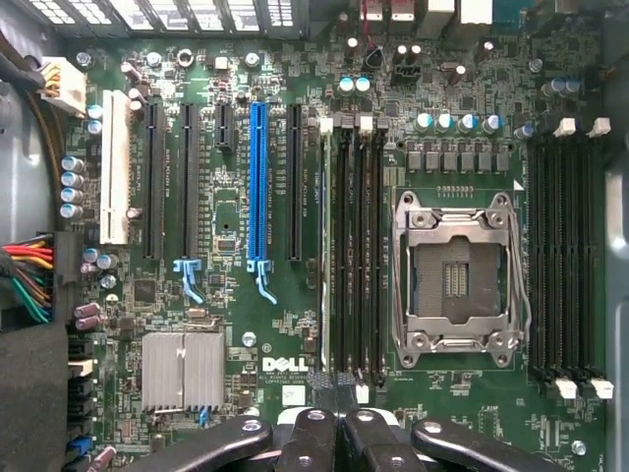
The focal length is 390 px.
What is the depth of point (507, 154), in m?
0.228
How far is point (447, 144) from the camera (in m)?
0.232
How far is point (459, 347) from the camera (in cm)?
22.5
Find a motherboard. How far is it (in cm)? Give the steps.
Position in the image: (332, 204)
Edges: (84, 252), (595, 245)
Apparent span = sqrt((595 - 84)**2 + (252 - 245)**2) = 511 px
Real span ~ 30.2 cm
Distance = focal length * real span / apparent span = 390 * 30.2 / 511 = 23.0 cm
